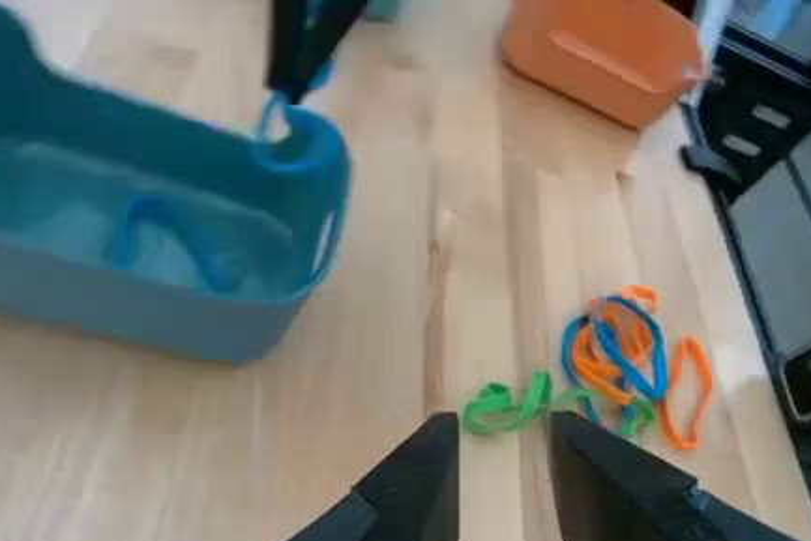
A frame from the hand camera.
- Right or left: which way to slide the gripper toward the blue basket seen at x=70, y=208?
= left
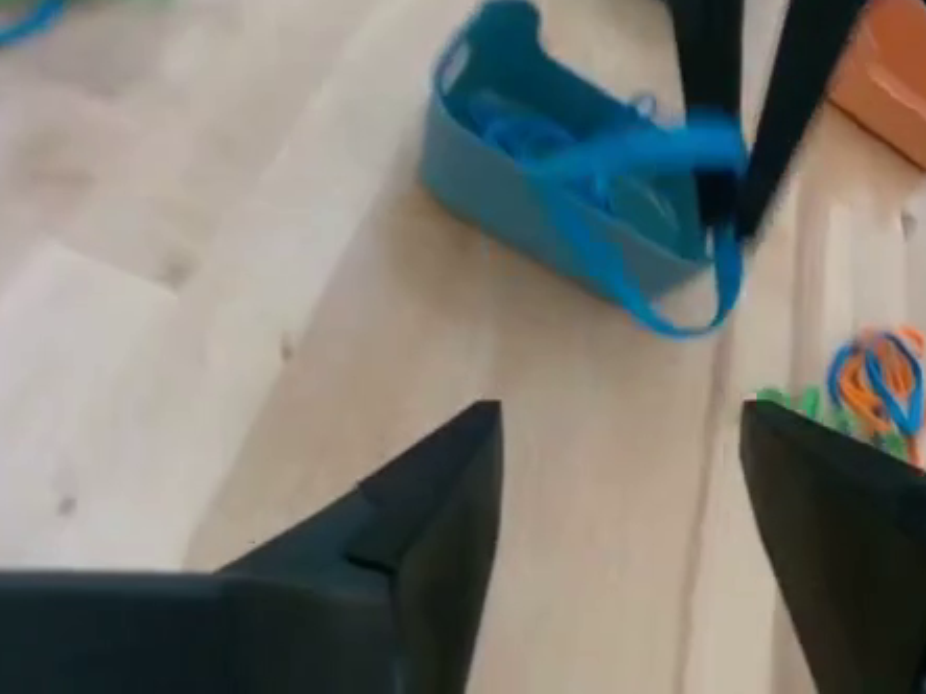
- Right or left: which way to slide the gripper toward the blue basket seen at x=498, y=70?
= left
